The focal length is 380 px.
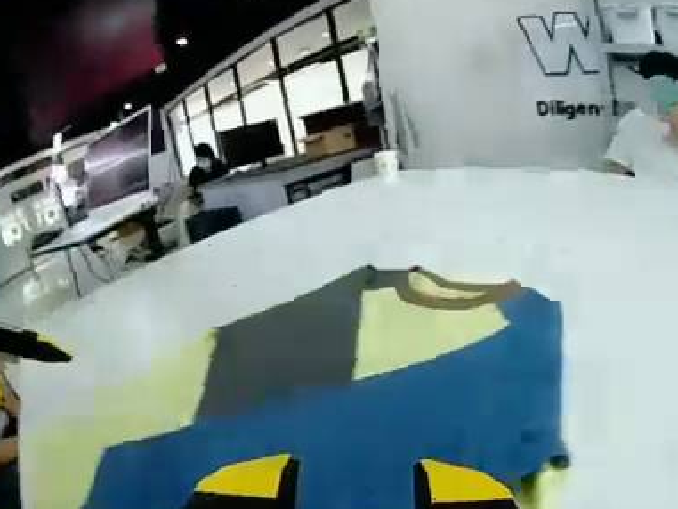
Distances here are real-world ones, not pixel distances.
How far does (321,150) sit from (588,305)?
2.58 meters

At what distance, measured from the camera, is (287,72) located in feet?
13.99

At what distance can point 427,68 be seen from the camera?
2565mm

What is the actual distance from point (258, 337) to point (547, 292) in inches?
11.29

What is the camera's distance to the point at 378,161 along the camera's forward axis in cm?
116.0

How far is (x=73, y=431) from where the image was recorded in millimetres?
248

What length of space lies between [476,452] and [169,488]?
0.19 meters

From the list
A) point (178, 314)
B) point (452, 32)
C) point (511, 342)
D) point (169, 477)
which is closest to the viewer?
point (169, 477)

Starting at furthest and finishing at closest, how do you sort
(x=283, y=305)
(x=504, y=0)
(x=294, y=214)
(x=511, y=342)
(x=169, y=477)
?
(x=504, y=0), (x=294, y=214), (x=283, y=305), (x=511, y=342), (x=169, y=477)

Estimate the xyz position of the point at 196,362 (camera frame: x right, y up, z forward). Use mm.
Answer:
(-137, -101, 331)

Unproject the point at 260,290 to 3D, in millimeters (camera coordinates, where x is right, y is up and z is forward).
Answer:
(-101, -46, 477)

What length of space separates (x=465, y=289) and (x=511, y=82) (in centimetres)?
257.1

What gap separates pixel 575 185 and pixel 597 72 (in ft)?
6.53

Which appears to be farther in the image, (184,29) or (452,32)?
(184,29)

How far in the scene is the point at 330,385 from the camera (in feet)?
0.87

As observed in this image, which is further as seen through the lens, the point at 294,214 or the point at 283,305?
the point at 294,214

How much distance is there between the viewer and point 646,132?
112.9cm

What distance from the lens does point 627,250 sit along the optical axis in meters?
0.37

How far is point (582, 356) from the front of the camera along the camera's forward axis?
9.10 inches

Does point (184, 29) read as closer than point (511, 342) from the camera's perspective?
No

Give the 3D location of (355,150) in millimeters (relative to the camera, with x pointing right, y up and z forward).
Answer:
(118, 774, 2713)

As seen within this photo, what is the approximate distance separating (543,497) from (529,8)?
2.88 meters

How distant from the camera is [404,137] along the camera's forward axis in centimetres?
273.7
